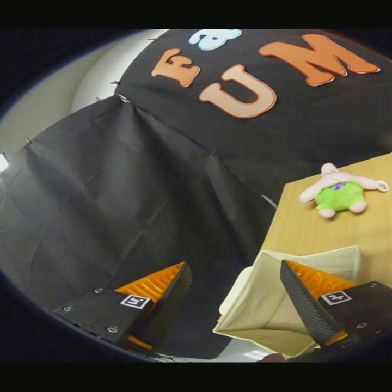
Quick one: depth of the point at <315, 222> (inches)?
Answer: 16.6
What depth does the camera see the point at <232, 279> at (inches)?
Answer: 37.8
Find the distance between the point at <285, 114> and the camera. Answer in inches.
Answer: 22.2
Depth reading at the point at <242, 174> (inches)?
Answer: 37.4
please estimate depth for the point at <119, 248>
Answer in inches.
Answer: 28.9
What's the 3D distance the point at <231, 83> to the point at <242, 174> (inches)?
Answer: 21.9
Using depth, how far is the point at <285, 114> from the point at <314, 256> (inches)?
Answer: 24.3
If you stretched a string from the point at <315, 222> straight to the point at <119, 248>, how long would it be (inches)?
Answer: 31.0
